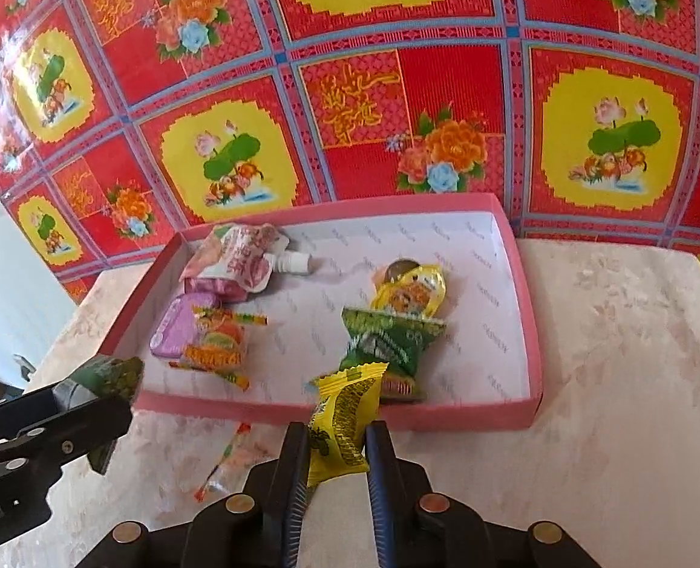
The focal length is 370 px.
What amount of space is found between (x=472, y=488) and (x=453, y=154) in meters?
0.210

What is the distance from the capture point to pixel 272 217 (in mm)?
304

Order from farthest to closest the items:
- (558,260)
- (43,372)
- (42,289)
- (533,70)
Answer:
1. (42,289)
2. (43,372)
3. (558,260)
4. (533,70)

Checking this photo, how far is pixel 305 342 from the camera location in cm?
22.9

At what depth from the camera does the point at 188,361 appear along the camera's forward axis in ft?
0.672

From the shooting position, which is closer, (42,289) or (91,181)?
(91,181)

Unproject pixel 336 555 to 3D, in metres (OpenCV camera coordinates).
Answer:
(-0.005, 0.118, 0.131)

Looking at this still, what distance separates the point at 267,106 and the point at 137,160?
136mm

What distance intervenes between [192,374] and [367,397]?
0.504 feet

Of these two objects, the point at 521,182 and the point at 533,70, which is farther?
the point at 521,182

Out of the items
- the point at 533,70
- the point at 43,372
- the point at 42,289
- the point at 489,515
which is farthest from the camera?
the point at 42,289

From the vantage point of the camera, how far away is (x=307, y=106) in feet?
0.780

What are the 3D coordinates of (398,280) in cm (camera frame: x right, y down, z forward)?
(3.0, -0.2, 23.0)

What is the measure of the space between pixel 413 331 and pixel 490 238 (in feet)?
0.416

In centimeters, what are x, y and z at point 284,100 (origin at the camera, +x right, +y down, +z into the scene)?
(-4.5, -13.1, 23.6)

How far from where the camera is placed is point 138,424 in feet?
0.679

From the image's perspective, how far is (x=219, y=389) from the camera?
216mm

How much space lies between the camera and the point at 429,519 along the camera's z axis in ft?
0.217

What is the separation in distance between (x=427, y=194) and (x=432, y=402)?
158 millimetres

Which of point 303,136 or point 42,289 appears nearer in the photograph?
point 303,136

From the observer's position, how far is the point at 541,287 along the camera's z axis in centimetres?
22.3

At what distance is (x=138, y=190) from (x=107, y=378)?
0.774 ft

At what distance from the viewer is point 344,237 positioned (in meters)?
0.302
